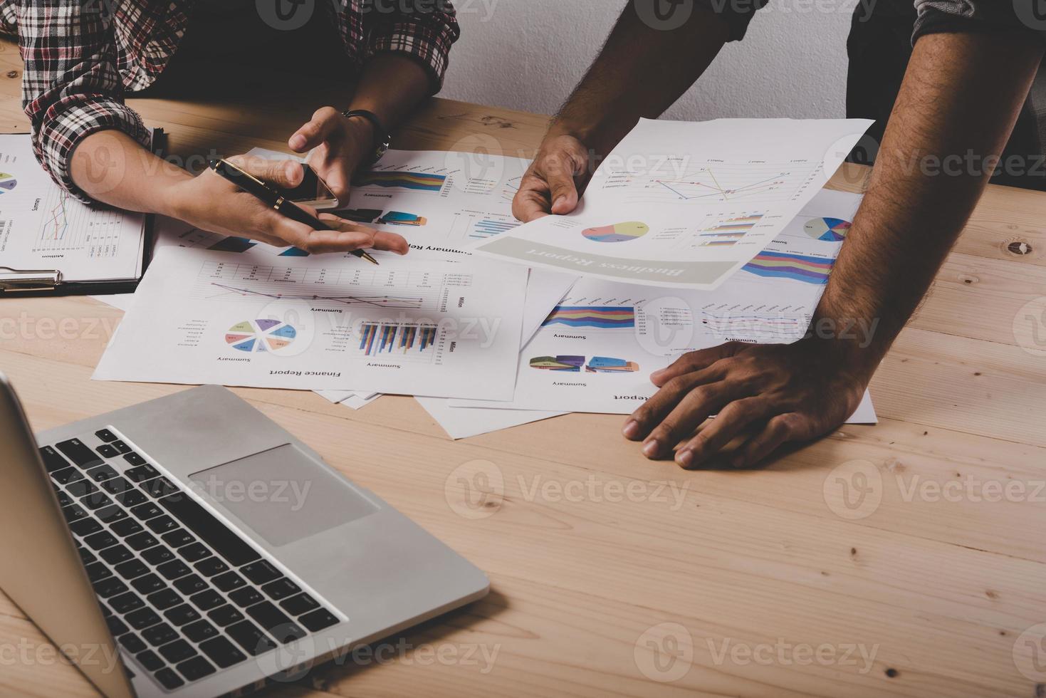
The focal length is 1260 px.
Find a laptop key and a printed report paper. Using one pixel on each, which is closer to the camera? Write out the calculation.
Laptop key: pixel (211, 530), depth ≈ 75.0 cm
Printed report paper: pixel (323, 323), depth ≈ 95.1 cm
Depths: 75.0 < 95.1
Closer to the camera: laptop key
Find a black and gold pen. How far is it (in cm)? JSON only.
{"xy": [273, 199], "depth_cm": 99.5}
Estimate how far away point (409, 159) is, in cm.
119.6
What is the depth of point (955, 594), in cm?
76.9
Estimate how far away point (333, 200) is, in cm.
108.5
